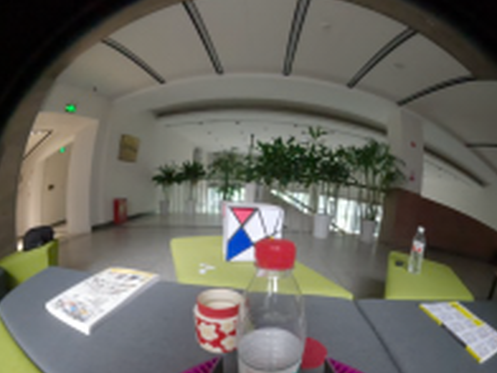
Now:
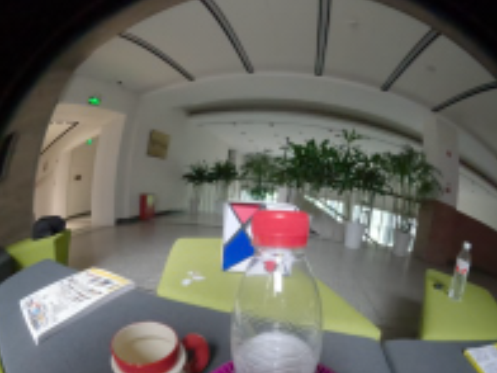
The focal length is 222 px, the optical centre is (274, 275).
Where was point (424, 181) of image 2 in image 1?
[388, 171]
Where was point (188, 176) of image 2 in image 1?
[158, 178]
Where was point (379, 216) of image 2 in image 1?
[344, 206]
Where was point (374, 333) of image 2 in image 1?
[347, 295]
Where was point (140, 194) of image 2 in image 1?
[113, 199]
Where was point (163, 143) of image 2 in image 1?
[133, 147]
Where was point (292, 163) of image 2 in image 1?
[260, 161]
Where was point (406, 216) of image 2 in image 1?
[371, 205]
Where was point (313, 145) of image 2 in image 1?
[280, 143]
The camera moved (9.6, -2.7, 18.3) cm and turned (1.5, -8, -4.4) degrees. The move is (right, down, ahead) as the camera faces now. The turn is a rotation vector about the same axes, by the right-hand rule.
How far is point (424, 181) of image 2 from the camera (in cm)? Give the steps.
Match in image 1: (388, 171)
Lens distortion: too large to triangulate
Depth by eye ≈ 289.2 cm
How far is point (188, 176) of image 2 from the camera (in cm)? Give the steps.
Match in image 1: (158, 178)
Lens distortion: too large to triangulate
Depth by eye ≈ 518.6 cm
